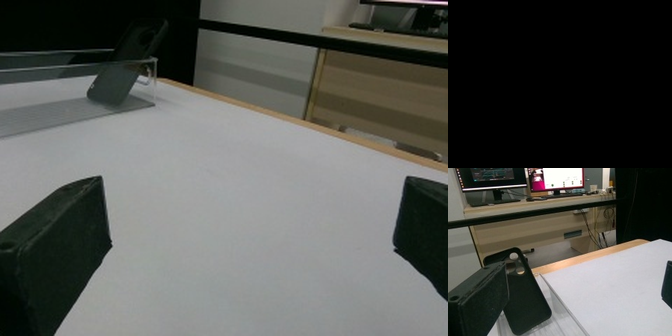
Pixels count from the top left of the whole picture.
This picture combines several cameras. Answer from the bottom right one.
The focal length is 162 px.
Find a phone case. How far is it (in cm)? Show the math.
Pixel: (522, 291)
Endpoints: (499, 252), (534, 326)
Size in pixels = sqrt((534 - 499)**2 + (326 - 252)**2) = 82 px
Actual size ~ 16.4 cm
Distance from the camera = focal length * actual size / size in pixels = 162 * 16.4 / 82 = 32.4 cm
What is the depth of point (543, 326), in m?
0.306
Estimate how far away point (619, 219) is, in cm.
152.6
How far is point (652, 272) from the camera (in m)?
0.452
